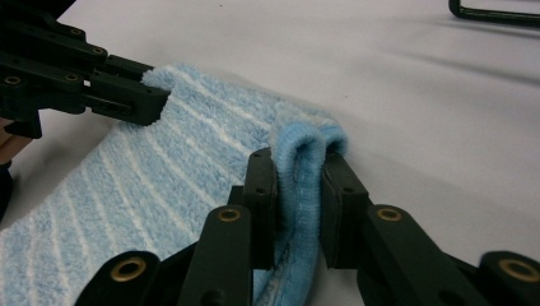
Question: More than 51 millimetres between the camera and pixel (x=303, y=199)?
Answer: yes

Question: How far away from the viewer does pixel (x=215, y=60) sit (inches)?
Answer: 7.3

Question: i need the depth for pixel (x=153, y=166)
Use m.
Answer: 0.142

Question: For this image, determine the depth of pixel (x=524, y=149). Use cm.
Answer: 9.0

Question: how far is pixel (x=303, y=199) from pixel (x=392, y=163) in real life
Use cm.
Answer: 4.3

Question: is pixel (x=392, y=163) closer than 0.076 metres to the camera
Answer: no

